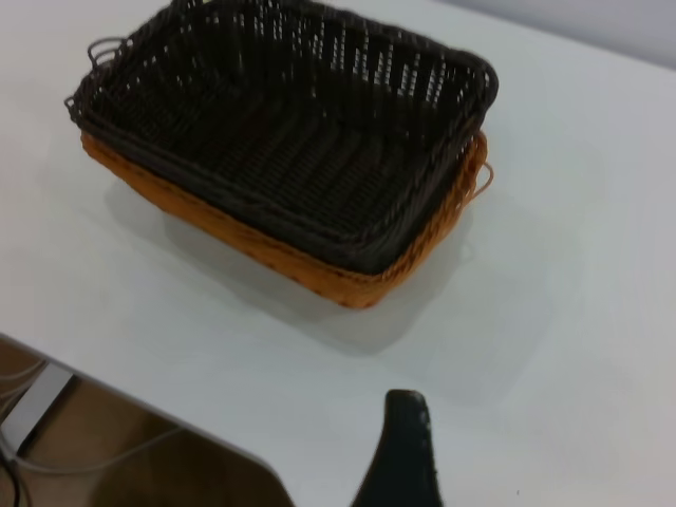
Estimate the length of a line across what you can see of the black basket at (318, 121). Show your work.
Actual span ≈ 30.3 cm
Edge pixels: (135, 33), (452, 183)
Span in the image = √((452 − 135)² + (183 − 33)²) = 351 px
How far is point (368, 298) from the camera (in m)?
0.48
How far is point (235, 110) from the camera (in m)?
0.64
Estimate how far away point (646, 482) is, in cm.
46.5
